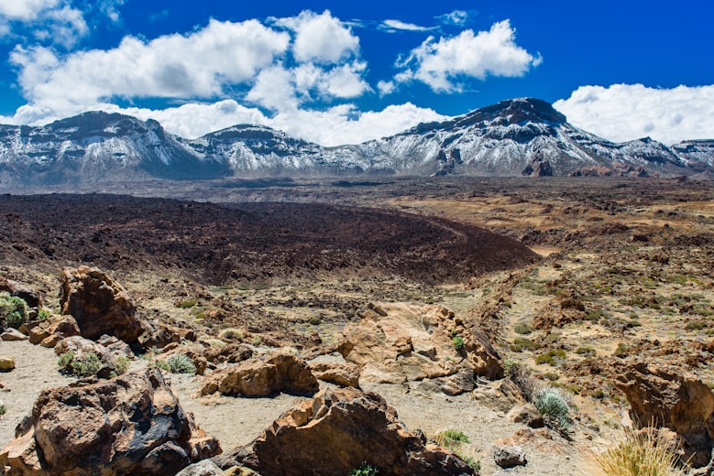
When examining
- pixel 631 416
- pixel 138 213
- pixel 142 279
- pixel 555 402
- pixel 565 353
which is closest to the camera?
pixel 631 416

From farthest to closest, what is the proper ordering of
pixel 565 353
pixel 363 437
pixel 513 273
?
pixel 513 273
pixel 565 353
pixel 363 437

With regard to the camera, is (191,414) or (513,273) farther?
(513,273)

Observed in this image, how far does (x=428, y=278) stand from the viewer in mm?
35629

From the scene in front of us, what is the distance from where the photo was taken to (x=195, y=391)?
863cm

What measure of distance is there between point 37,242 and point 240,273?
39.3 ft

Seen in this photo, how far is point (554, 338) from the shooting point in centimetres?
1822

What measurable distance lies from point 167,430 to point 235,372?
340cm

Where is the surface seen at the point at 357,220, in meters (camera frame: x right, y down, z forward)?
(0.14, -2.14, 60.32)

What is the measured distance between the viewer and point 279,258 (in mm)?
36472

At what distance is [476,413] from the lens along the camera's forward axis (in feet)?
28.2

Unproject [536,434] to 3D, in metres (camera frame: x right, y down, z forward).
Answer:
(2.78, 3.04, 7.50)

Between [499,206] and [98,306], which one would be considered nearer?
[98,306]

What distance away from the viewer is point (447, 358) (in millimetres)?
10465

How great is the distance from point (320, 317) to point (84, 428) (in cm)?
1954

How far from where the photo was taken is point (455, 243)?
4473 centimetres

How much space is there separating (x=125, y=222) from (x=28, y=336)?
3902 cm

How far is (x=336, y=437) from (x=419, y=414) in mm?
3716

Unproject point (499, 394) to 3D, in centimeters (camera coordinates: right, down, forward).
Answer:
(280, 306, 952)

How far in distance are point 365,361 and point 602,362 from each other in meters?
8.14

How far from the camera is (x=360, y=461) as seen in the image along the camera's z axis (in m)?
4.97

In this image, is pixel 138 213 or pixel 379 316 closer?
pixel 379 316

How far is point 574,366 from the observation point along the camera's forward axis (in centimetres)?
1473
